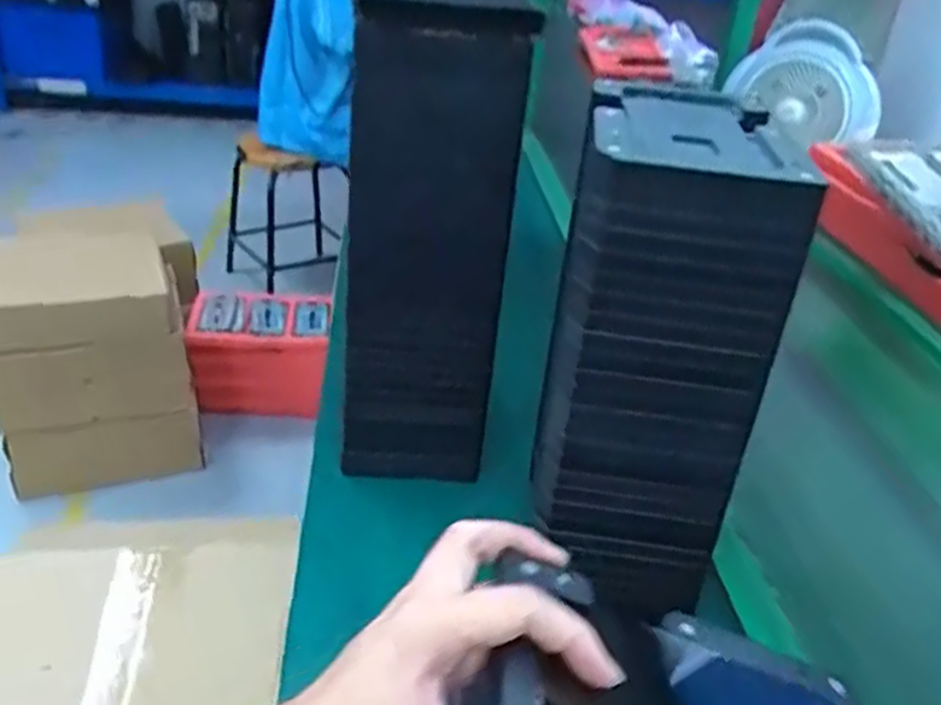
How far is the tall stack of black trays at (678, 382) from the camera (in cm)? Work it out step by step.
Edges: (716, 96), (620, 602)
True size ≈ 32.6 cm
Size in pixels = sqrt((716 - 620)^2 + (602 - 96)^2) = 515 px
Focal length ≈ 820 px
Depth = focal length * true size / size in pixels = 820 * 32.6 / 515 = 51.9 cm
